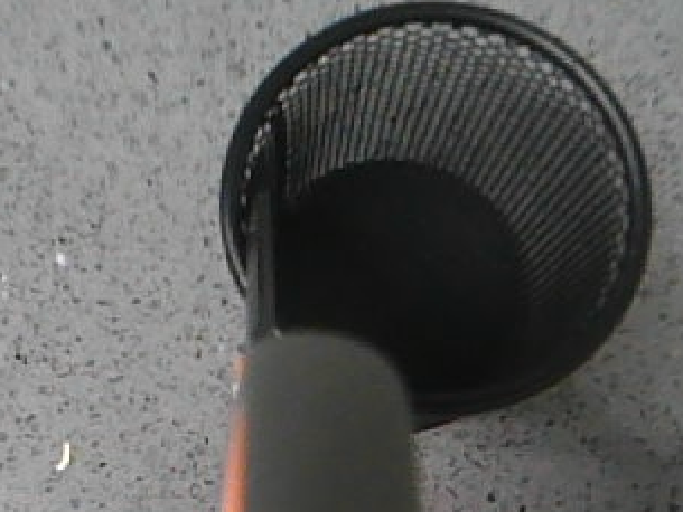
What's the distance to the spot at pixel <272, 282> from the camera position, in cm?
Looks like 23.1 cm.
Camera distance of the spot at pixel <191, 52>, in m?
Its depth is about 0.341 m.
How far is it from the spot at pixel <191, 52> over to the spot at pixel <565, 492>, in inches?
~6.8 in
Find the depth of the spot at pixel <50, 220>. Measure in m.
Looks like 0.325 m.
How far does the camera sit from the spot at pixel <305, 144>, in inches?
The camera is 11.2 in from the spot at pixel <305, 144>.
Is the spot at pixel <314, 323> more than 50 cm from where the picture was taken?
No
